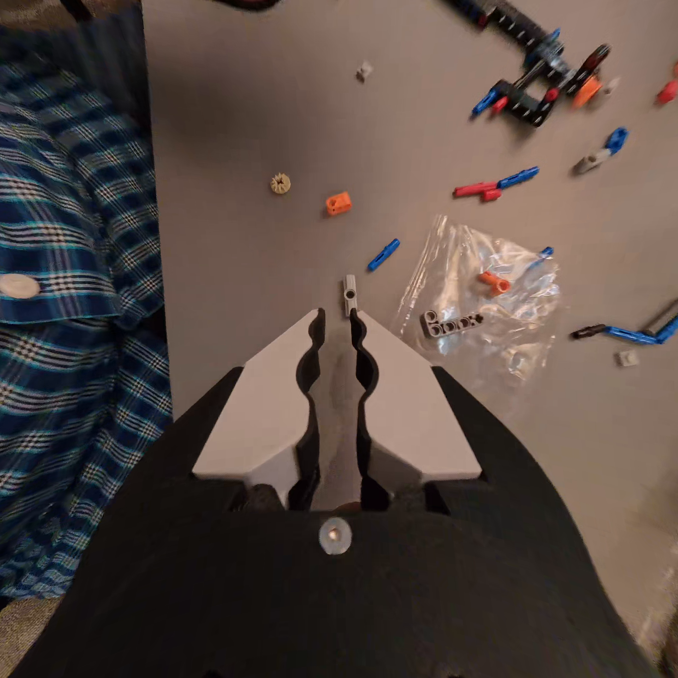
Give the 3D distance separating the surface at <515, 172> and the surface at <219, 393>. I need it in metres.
0.209 metres
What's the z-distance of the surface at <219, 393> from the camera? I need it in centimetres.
8.3 centimetres
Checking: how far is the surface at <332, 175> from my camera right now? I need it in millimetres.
183 millimetres
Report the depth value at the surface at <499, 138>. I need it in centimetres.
17.9 centimetres
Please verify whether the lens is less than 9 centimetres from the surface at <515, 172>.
no
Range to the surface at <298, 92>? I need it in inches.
7.4 inches
